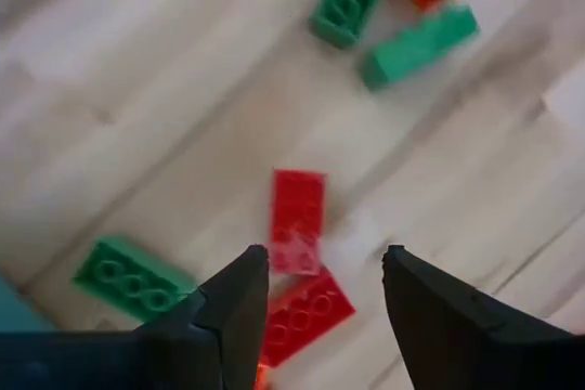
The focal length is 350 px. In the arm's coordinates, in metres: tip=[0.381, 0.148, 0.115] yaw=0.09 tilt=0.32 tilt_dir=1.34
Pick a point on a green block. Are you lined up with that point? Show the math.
Green block: pixel (122, 275)
Where the gripper would land: (293, 222)
Gap right in the image: about -0.100 m
Gap up in the image: about -0.030 m
Image right, in the arm's axes = (cos(yaw), sin(yaw)) = (cos(0.09), sin(0.09)) = (0.996, 0.090)
Image up, in the arm's axes = (-sin(yaw), cos(yaw)) = (-0.090, 0.996)
Move = gap right * image right + gap up * image up = -0.100 * (0.996, 0.090) + (-0.030) * (-0.090, 0.996) = (-0.097, -0.039) m
Goal = tip + move = (0.381, 0.148) + (-0.097, -0.039) = (0.284, 0.109) m
Length of the move = sqrt((-0.097)^2 + (-0.039)^2) = 0.105 m
Lined up (within 0.02 m)? 0.105 >= 0.02, so no
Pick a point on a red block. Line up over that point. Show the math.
Red block: pixel (299, 220)
Where the gripper would land: (293, 222)
Gap right in the image: about 0.004 m
Gap up in the image: about 0.001 m
Image right, in the arm's axes = (cos(yaw), sin(yaw)) = (cos(0.09), sin(0.09)) = (0.996, 0.090)
Image up, in the arm's axes = (-sin(yaw), cos(yaw)) = (-0.090, 0.996)
Move = gap right * image right + gap up * image up = 0.004 * (0.996, 0.090) + 0.001 * (-0.090, 0.996) = (0.004, 0.001) m
Goal = tip + move = (0.381, 0.148) + (0.004, 0.001) = (0.385, 0.149) m
Length of the move = sqrt(0.004^2 + 0.001^2) = 0.004 m
Lined up before moving (within 0.02 m)? 0.004 < 0.02, so yes
